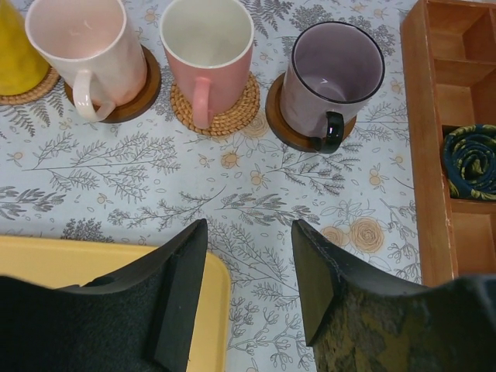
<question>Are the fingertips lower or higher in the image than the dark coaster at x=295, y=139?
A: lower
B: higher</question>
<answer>A</answer>
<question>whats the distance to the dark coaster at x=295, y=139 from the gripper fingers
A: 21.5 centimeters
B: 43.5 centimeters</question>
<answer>A</answer>
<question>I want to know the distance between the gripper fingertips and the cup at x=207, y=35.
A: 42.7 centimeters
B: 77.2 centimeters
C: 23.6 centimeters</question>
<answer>C</answer>
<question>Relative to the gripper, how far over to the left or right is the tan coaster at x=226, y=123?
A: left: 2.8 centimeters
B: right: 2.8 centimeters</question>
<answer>A</answer>
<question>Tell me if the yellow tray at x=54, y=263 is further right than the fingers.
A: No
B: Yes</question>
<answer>A</answer>
